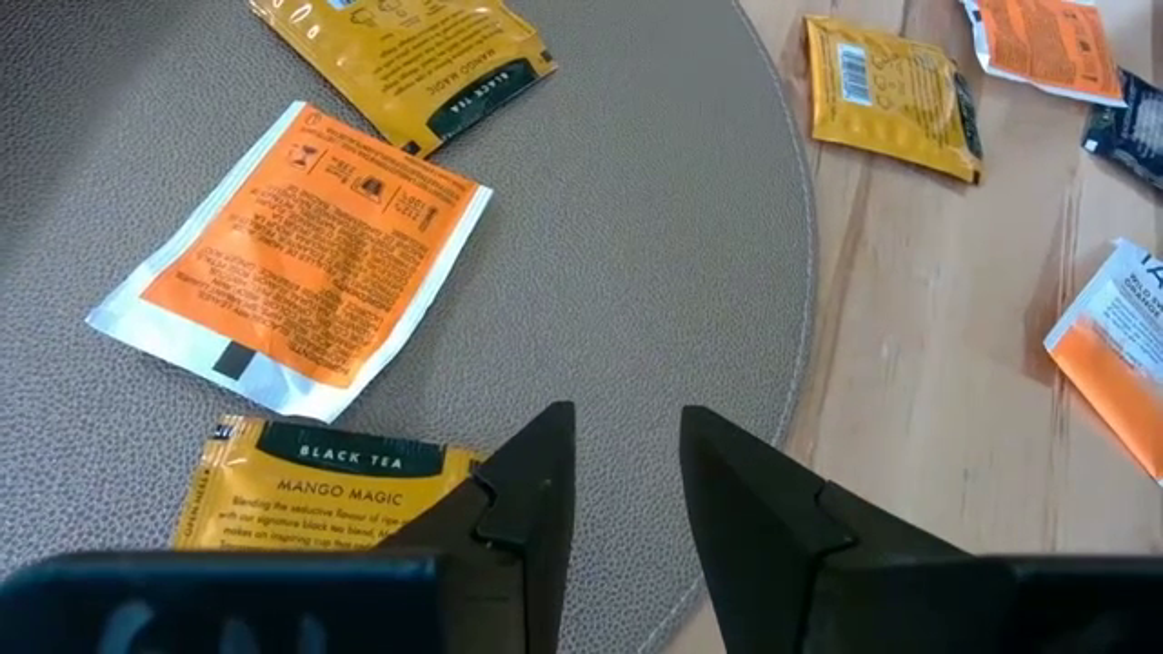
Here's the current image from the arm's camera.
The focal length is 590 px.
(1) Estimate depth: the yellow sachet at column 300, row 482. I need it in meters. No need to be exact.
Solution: Roughly 0.12 meters
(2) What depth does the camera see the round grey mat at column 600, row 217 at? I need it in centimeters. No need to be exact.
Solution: Roughly 18 centimeters
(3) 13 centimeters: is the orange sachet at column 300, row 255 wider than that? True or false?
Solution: False
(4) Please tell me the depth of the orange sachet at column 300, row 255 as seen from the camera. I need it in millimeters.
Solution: Roughly 140 millimeters
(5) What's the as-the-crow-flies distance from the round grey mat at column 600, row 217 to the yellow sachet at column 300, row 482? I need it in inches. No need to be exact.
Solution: Roughly 4 inches
